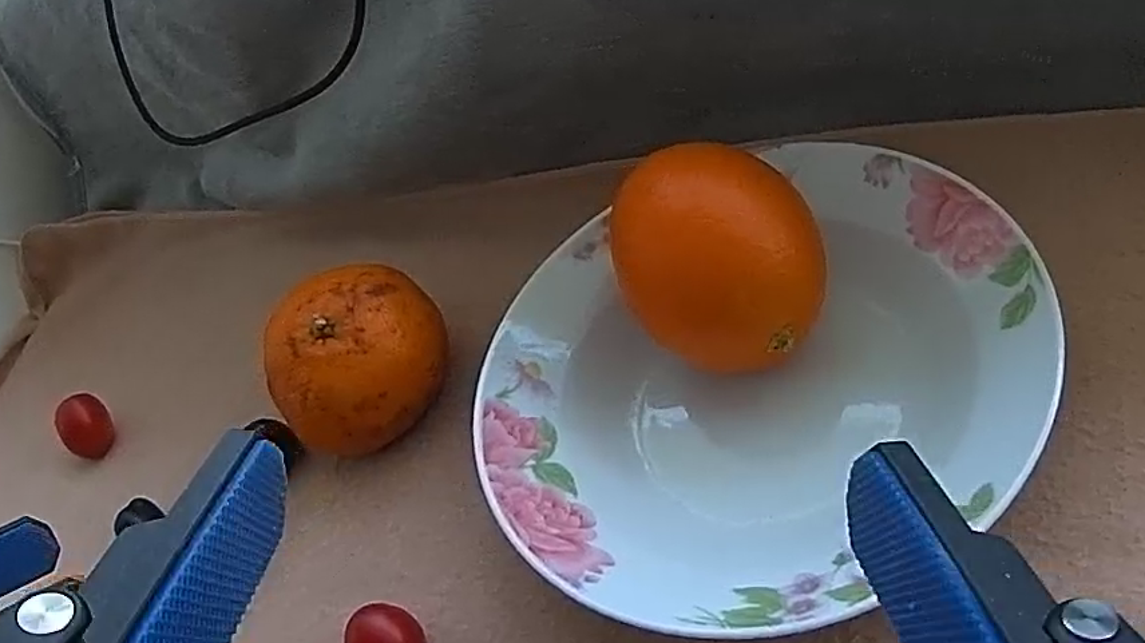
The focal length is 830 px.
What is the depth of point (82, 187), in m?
0.48
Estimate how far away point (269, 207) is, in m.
0.43
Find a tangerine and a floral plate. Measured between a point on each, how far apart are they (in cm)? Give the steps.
Tangerine: pixel (714, 242), depth ~ 22.9 cm
Floral plate: pixel (670, 495), depth ~ 23.5 cm
Gap across the image ~ 7.6 cm
Depth gap = 23.5 - 22.9 = 0.6 cm
Total distance = sqrt(gap across the image**2 + depth gap**2) = sqrt(7.6**2 + 0.6**2) = 7.6 cm
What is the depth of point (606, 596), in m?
0.20
